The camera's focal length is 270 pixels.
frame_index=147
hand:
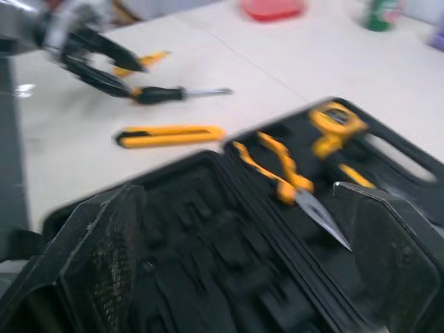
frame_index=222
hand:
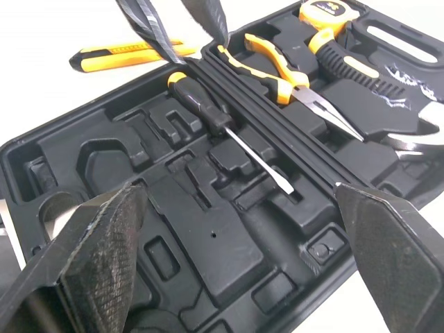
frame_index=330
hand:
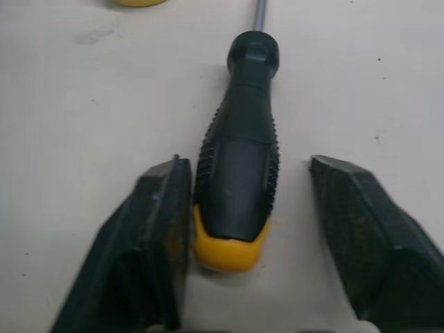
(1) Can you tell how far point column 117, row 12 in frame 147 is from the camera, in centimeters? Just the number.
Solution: 70.5
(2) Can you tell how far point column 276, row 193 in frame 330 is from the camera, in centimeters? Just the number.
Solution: 9.2
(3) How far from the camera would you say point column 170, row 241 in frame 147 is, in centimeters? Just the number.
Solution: 25.2
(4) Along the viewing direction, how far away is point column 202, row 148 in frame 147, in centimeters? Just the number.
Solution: 34.8
